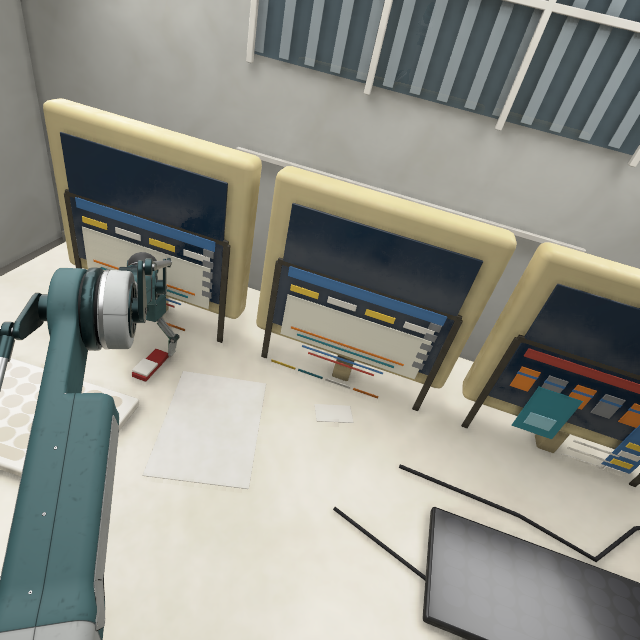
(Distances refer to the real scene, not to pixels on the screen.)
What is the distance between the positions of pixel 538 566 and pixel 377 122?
6.502 feet

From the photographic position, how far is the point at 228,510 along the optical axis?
3.499 ft

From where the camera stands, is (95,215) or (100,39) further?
(100,39)

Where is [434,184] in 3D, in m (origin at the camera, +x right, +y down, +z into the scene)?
(0.604, -0.715, 2.285)

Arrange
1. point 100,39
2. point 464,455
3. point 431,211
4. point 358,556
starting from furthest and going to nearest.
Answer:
point 100,39
point 464,455
point 431,211
point 358,556

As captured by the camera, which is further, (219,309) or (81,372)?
(219,309)

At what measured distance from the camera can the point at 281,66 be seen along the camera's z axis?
217.8 cm

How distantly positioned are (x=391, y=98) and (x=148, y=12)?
1.321m

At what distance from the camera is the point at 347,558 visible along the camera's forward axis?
1.031m

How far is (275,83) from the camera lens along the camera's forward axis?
2.229 meters

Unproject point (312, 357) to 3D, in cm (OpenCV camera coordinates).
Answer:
(-2.7, 13.6, 157.1)

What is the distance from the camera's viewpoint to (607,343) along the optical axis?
1148 millimetres

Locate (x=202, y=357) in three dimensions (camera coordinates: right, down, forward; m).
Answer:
(-0.397, 0.127, 1.462)

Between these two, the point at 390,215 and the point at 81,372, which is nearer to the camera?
the point at 81,372

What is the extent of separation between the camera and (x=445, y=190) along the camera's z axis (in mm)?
2287

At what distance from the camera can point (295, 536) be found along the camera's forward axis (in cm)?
104.8

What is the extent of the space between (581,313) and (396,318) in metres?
0.479

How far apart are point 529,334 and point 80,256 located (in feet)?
4.790

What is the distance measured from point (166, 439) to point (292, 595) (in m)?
0.512

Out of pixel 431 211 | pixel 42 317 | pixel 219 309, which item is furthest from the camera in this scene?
pixel 219 309

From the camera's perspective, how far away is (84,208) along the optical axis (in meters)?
1.373

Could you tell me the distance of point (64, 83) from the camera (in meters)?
2.543

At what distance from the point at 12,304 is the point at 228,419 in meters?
0.882
